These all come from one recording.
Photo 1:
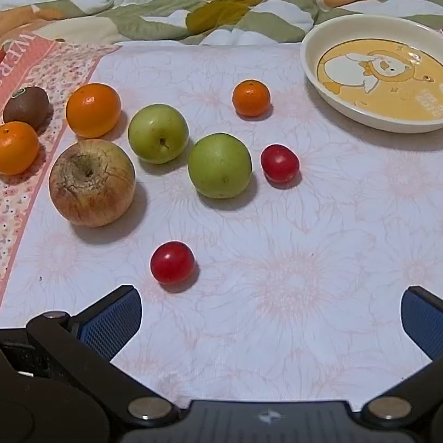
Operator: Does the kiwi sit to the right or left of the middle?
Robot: left
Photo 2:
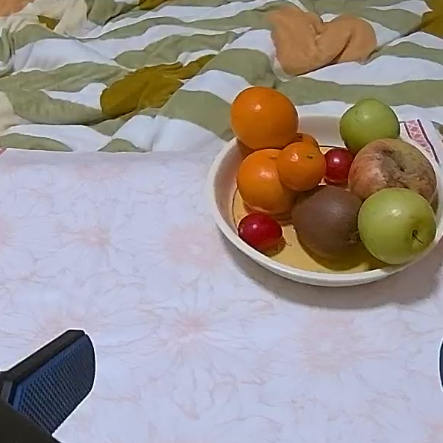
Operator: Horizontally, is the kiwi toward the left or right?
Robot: right
